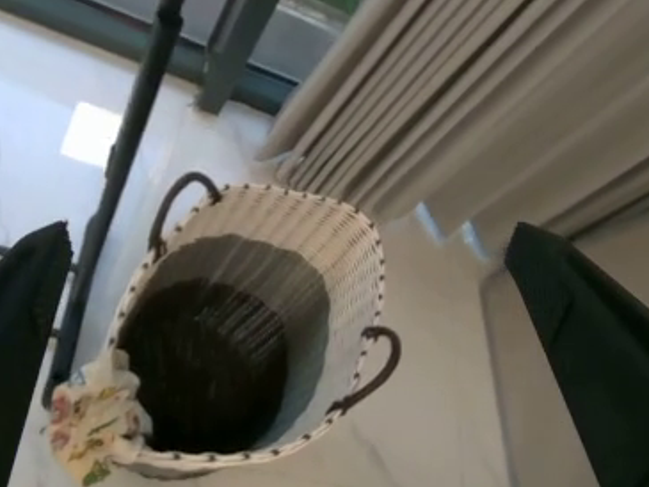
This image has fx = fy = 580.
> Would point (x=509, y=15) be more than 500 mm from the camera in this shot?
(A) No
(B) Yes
(B) Yes
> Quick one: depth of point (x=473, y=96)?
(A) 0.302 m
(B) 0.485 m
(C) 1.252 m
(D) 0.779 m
(C) 1.252 m
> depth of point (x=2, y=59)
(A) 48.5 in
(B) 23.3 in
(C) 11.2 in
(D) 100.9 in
(A) 48.5 in
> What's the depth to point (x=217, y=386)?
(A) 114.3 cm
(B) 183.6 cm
(A) 114.3 cm
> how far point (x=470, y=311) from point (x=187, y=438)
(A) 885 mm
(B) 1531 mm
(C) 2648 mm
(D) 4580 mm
(A) 885 mm
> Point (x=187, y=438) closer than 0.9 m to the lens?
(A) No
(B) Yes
(A) No
